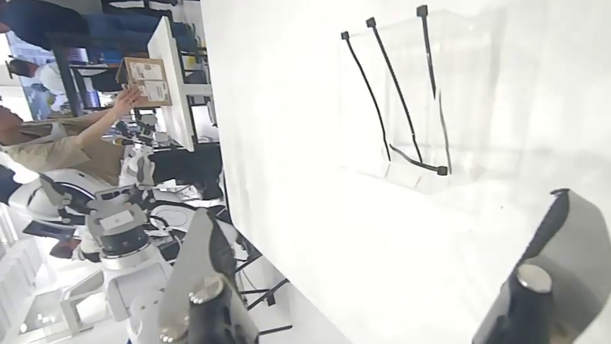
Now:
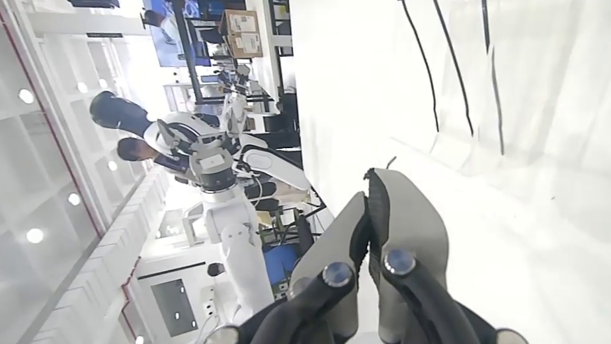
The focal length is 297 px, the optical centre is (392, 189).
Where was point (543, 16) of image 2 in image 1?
[471, 57]
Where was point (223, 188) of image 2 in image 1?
[131, 250]
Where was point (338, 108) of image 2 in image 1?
[273, 150]
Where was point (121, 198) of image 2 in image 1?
out of view
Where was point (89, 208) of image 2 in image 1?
out of view
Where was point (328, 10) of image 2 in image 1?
[258, 55]
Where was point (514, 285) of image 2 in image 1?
[478, 293]
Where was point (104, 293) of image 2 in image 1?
out of view
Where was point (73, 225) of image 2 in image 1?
out of view
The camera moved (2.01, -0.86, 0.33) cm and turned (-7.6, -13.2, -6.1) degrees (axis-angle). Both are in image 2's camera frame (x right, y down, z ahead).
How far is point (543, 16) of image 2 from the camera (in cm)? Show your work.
Same point in image 1: (471, 57)
Lens distortion: small
Without the rotation = (471, 57) rotated by (7.6, 13.2, 6.1) degrees = (579, 4)
Disparity in x = 579 − 543 = 36 px
Pixels from centre = 579 − 392 = 187 px
Depth = (focal length × move right − pixels from centre × move ahead) ÷ disparity = (297 × 2.01 − 187 × 0.33) ÷ 36 = (596.97 − 61.71) ÷ 36 = 535.26 ÷ 36 = 14.9 cm
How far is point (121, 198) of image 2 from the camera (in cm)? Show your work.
Same point in image 1: out of view, so can't triangulate
Depth ≈ 464.9 cm
